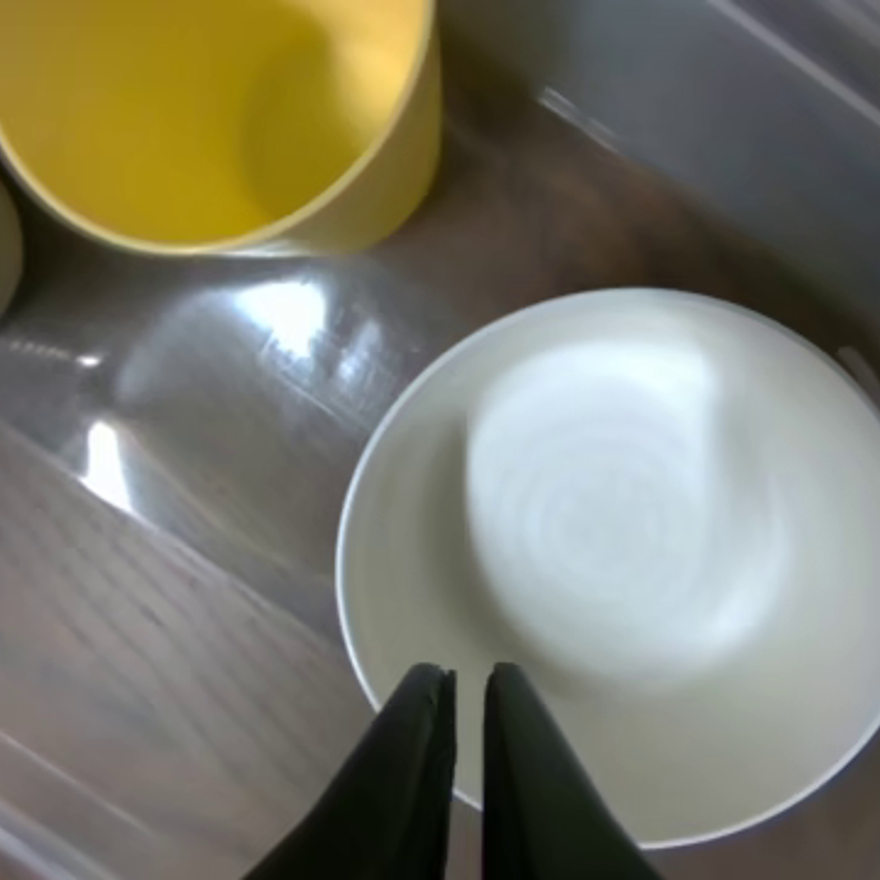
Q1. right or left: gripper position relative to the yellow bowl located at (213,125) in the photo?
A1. right

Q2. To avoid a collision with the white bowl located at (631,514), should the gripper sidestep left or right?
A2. left

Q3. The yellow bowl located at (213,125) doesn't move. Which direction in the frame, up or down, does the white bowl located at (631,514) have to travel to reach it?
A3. up

